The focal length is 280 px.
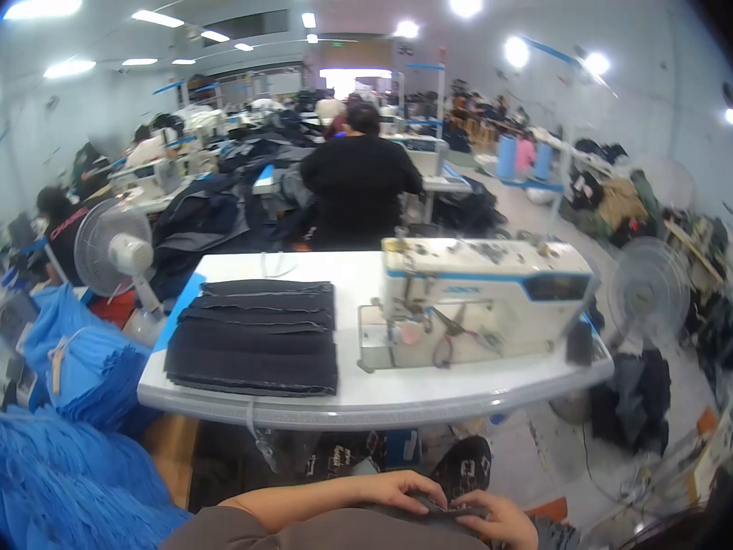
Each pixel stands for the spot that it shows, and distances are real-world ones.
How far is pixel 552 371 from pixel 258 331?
2.146 feet

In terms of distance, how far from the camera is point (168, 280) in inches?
35.79

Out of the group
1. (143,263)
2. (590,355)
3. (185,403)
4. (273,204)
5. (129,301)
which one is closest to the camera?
(185,403)

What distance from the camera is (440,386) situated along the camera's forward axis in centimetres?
51.1

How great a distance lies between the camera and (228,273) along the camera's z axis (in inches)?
29.50

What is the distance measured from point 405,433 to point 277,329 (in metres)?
0.76

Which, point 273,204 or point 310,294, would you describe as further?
point 273,204

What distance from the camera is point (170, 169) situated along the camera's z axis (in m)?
1.19

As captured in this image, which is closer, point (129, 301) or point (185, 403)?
point (185, 403)

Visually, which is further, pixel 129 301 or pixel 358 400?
pixel 129 301

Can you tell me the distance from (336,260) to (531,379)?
2.020 ft

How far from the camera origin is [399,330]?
0.63 metres

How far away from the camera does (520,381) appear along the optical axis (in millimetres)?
515

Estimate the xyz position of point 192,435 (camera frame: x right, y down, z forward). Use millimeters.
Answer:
(-474, 446, 575)

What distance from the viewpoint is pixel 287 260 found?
816 millimetres

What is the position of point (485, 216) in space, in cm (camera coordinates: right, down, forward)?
(99.9, -48.8, 218.3)

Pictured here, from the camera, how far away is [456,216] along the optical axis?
2225 mm

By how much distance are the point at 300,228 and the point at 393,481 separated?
1.17 metres

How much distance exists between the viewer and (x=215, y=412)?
443 mm

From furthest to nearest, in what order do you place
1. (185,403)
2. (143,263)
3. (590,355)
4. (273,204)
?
(273,204) → (143,263) → (590,355) → (185,403)

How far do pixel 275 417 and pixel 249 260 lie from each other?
19.59 inches

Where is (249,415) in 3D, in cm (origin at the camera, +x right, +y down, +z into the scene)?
(-21.5, 26.3, 44.5)

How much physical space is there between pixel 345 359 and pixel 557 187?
0.75m
